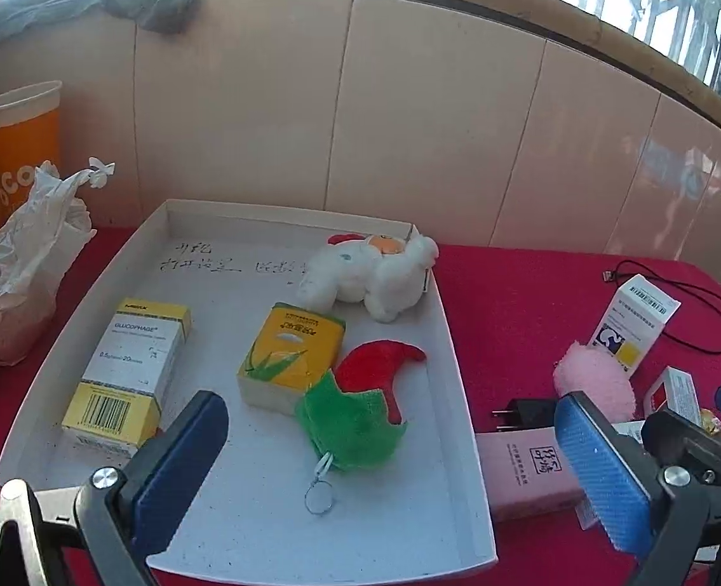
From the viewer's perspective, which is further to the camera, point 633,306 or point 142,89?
point 142,89

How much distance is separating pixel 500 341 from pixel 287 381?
0.612ft

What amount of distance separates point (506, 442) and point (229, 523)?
0.160 m

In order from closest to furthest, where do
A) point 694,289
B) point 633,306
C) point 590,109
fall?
point 633,306, point 590,109, point 694,289

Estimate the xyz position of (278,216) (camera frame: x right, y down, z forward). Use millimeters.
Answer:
(-78, -72, 362)

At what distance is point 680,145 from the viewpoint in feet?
1.261

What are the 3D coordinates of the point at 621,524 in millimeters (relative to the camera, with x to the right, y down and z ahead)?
(56, 52, 61)

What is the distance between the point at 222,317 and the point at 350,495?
0.544 feet

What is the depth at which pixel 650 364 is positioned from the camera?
30.4 cm

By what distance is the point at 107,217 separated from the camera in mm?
356

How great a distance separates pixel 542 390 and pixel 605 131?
1.051 feet

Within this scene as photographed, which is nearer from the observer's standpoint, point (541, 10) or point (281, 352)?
point (281, 352)

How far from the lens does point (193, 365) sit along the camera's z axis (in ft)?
0.822

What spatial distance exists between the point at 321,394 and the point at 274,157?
24.6cm

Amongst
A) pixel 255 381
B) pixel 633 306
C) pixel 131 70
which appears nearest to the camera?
pixel 255 381

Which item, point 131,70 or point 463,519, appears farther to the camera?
point 131,70

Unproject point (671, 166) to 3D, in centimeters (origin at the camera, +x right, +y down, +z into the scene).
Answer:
(43.8, -17.8, 40.4)

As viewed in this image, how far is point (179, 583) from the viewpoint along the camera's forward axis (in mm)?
140

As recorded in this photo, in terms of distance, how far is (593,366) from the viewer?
0.786 feet

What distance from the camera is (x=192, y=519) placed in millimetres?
170

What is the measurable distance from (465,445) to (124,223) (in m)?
0.389

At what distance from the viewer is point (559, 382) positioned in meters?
0.253

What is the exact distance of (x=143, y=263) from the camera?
12.12 inches
